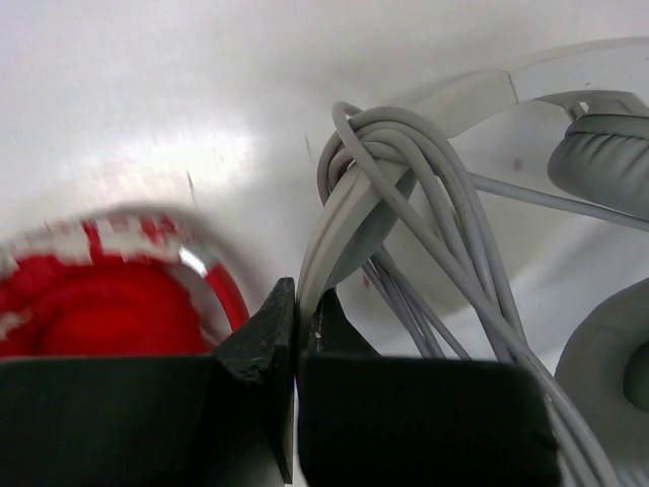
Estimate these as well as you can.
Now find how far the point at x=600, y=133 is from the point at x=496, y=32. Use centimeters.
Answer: 11.4 cm or so.
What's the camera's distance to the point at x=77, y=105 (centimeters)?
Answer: It's about 19.0 cm away.
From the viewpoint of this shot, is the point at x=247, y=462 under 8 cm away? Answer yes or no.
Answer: yes
